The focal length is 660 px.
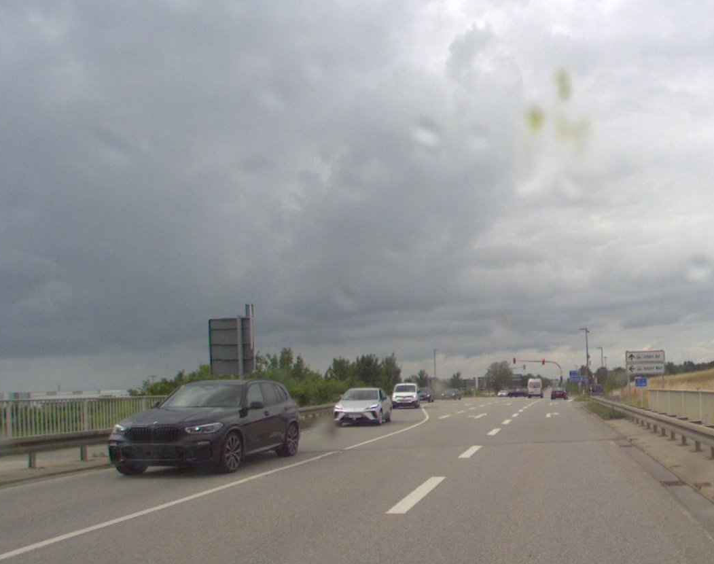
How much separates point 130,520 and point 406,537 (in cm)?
368

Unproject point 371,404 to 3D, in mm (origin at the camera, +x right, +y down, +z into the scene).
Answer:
(678, 4832, 27027)

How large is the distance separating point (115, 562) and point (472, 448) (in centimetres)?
1046

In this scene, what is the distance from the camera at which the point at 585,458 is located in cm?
1247

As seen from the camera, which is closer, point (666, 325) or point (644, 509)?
point (644, 509)

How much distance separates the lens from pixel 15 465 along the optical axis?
15899 millimetres

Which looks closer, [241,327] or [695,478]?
[695,478]

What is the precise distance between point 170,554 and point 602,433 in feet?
51.2

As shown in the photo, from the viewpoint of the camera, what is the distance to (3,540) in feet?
26.1

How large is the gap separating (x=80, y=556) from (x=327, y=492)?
370 centimetres

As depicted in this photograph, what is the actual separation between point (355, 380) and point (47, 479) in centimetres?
5959

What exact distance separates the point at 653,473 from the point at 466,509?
13.5 feet

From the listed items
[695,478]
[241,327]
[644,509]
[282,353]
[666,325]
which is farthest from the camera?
[282,353]

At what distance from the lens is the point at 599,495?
8.22 meters

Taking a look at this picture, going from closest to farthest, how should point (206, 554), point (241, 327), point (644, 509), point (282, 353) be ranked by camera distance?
point (206, 554) < point (644, 509) < point (241, 327) < point (282, 353)

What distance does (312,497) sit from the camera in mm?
9541

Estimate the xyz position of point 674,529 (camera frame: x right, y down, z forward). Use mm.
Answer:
(3159, 2440, 5877)

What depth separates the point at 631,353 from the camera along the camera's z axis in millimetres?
26977

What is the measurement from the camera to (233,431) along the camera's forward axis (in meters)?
13.0

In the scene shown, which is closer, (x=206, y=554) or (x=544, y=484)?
(x=206, y=554)

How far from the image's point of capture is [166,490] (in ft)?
36.2

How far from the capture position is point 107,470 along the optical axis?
14.4 meters

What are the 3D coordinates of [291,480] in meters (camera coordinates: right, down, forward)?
(-1.02, 3.28, 11.45)
